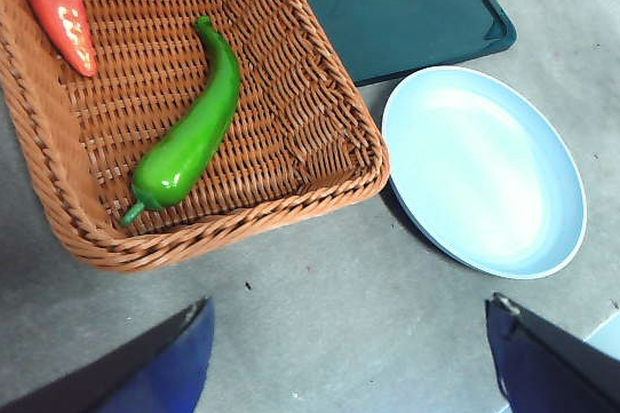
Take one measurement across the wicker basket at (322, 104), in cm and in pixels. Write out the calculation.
Actual span ~ 19.8 cm
Edges: (13, 119), (316, 18)
Span in the image = sqrt((316 - 13)**2 + (119 - 18)**2) = 319 px
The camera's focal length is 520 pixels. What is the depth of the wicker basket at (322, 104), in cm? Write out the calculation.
Depth = focal length * actual span / span in the image = 520 * 19.8 / 319 = 32.3 cm
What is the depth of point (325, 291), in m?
0.342
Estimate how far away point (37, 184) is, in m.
0.240
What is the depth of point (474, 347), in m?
0.370
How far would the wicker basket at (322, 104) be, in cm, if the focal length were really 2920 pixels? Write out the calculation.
Depth = focal length * actual span / span in the image = 2920 * 19.8 / 319 = 181.2 cm
